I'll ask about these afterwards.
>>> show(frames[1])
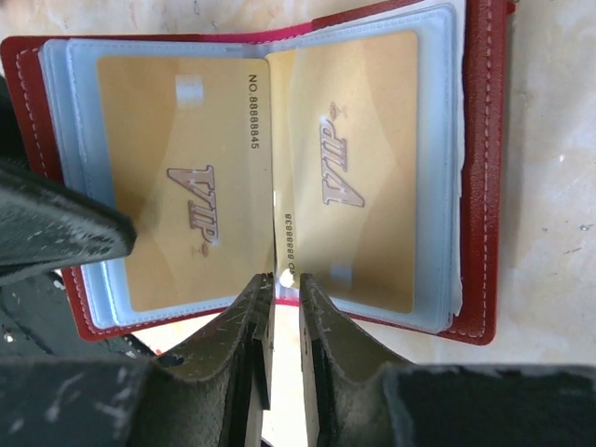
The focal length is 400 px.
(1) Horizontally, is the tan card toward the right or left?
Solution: left
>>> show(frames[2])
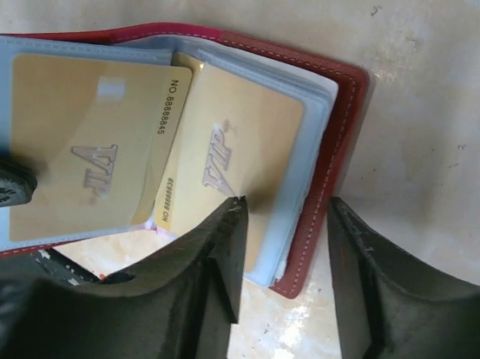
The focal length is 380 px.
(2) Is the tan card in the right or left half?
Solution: left
